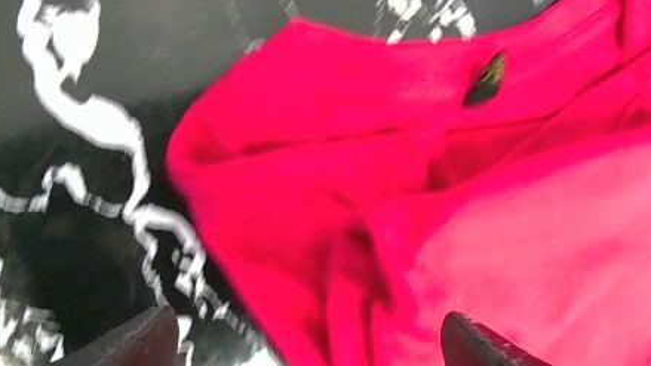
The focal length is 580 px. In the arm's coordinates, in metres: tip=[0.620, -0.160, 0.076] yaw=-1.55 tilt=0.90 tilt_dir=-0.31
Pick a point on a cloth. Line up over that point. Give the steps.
Cloth: pixel (576, 211)
Where the gripper would land: (262, 307)
Error right in the picture ≈ 0.106 m
Error up in the picture ≈ 0.033 m
Picture right, in the arm's axes = (cos(yaw), sin(yaw)) = (cos(-1.55), sin(-1.55)) = (0.021, -1.000)
Picture up, in the arm's axes = (-sin(yaw), cos(yaw)) = (1.000, 0.021)
Move = error right × picture right + error up × picture up = 0.106 × (0.021, -1.000) + 0.033 × (1.000, 0.021) = (0.035, -0.105) m
Goal = tip + move = (0.620, -0.160) + (0.035, -0.105) = (0.655, -0.265) m
Distance to move = √(0.035² + (-0.105)²) = 0.111 m
Already lined up (within 0.02 m)? 0.111 ≥ 0.02, so no
